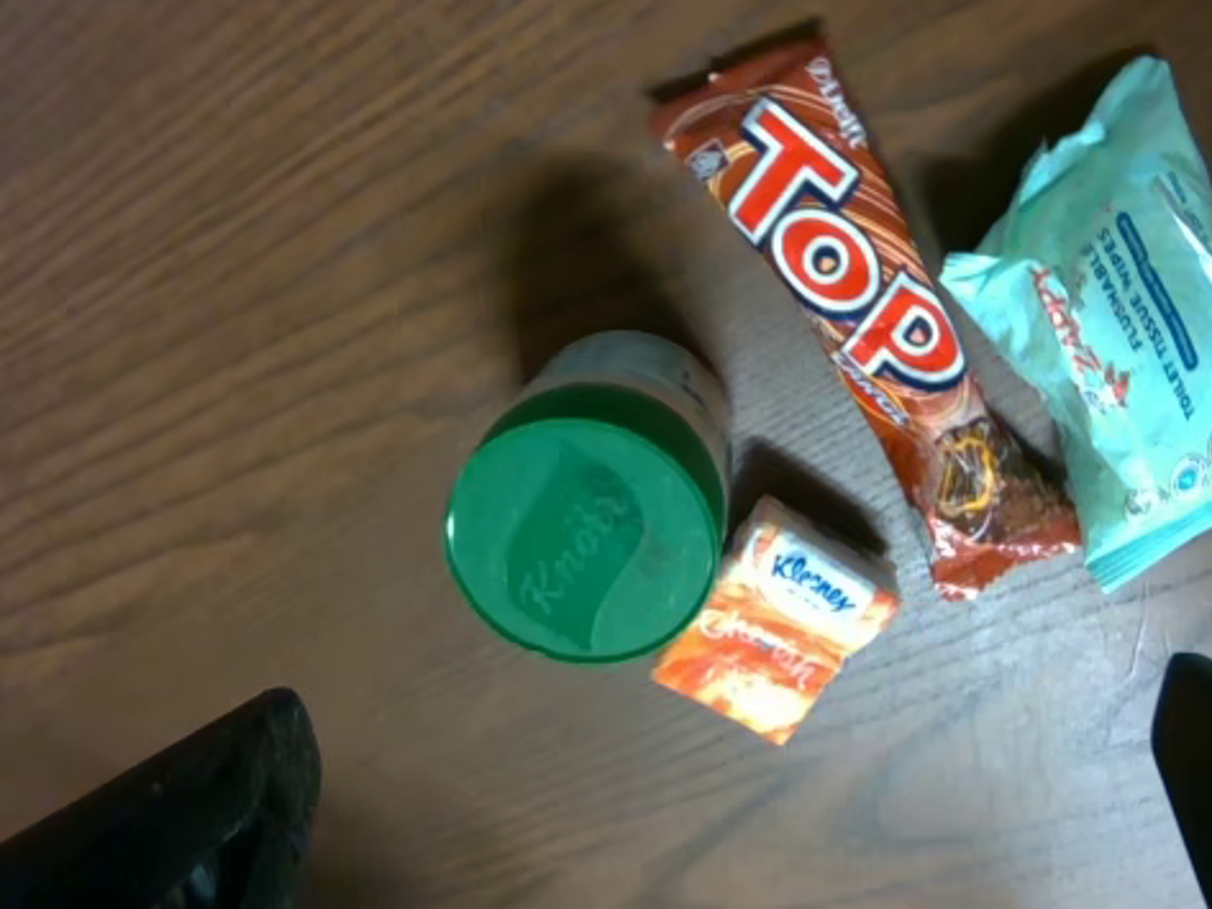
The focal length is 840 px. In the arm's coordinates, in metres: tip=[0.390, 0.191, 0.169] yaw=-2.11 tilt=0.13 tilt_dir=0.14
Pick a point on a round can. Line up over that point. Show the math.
Round can: at (588, 500)
Where the gripper would land: (763, 372)
Error right in the image ≈ -0.037 m
Error up in the image ≈ -0.010 m
Image right, in the arm's axes = (cos(yaw), sin(yaw)) = (cos(-2.11), sin(-2.11)) = (-0.513, -0.858)
Image up, in the arm's axes = (-sin(yaw), cos(yaw)) = (0.858, -0.513)
Move = error right × image right + error up × image up = -0.037 × (-0.513, -0.858) + (-0.010) × (0.858, -0.513) = (0.010, 0.037) m
New position = tip + move = (0.390, 0.191) + (0.010, 0.037) = (0.400, 0.228) m
Distance to move = √(0.010² + 0.037²) = 0.038 m
Already lined up (within 0.02 m)? 0.038 ≥ 0.02, so no
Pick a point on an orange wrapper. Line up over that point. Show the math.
Orange wrapper: at (805, 603)
Where the gripper would land: (763, 372)
Error right in the image ≈ 0.015 m
Error up in the image ≈ -0.064 m
Image right, in the arm's axes = (cos(yaw), sin(yaw)) = (cos(-2.11), sin(-2.11)) = (-0.513, -0.858)
Image up, in the arm's axes = (-sin(yaw), cos(yaw)) = (0.858, -0.513)
Move = error right × image right + error up × image up = 0.015 × (-0.513, -0.858) + (-0.064) × (0.858, -0.513) = (-0.063, 0.020) m
New position = tip + move = (0.390, 0.191) + (-0.063, 0.020) = (0.327, 0.211) m
Distance to move = √((-0.063)² + 0.020²) = 0.066 m
Already lined up (within 0.02 m)? 0.066 ≥ 0.02, so no
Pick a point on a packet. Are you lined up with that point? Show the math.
Packet: at (1108, 295)
Where the gripper would land: (763, 372)
Error right in the image ≈ 0.087 m
Error up in the image ≈ 0.031 m
Image right, in the arm's axes = (cos(yaw), sin(yaw)) = (cos(-2.11), sin(-2.11)) = (-0.513, -0.858)
Image up, in the arm's axes = (-sin(yaw), cos(yaw)) = (0.858, -0.513)
Move = error right × image right + error up × image up = 0.087 × (-0.513, -0.858) + 0.031 × (0.858, -0.513) = (-0.018, -0.091) m
New position = tip + move = (0.390, 0.191) + (-0.018, -0.091) = (0.372, 0.100) m
Distance to move = √((-0.018)² + (-0.091)²) = 0.093 m
Lined up (within 0.02 m)? 0.093 ≥ 0.02, so no
